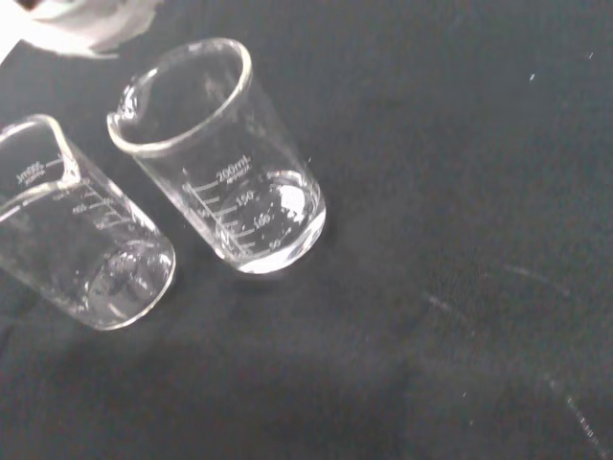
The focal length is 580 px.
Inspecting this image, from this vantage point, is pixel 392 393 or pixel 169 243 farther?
pixel 169 243

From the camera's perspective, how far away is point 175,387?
0.273 metres

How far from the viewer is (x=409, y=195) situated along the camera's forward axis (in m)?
0.290

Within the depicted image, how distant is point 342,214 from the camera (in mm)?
300

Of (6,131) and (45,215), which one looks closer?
(45,215)

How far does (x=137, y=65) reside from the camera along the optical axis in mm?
479

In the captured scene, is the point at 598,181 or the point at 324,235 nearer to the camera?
the point at 598,181

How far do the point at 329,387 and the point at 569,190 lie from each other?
0.135 meters

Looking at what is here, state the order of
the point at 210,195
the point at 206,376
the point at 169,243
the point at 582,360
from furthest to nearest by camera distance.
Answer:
1. the point at 169,243
2. the point at 206,376
3. the point at 210,195
4. the point at 582,360

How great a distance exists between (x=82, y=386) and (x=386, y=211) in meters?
0.175

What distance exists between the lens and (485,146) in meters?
0.291

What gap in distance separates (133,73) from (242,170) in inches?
10.72

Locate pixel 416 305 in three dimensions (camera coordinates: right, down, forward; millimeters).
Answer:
(46, 32, 252)

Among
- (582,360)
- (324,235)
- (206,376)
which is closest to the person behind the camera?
(582,360)

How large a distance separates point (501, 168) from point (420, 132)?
52 millimetres

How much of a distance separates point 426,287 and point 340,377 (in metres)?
0.054

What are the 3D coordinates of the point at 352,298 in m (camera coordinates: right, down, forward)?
(0.020, 0.031, 0.266)

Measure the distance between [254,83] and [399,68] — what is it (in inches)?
5.67

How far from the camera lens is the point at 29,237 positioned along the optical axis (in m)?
0.257

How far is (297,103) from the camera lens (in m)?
0.370

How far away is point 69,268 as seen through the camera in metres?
0.277

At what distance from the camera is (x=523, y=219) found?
0.258 metres

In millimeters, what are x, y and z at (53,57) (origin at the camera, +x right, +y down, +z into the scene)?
(-238, -162, 549)
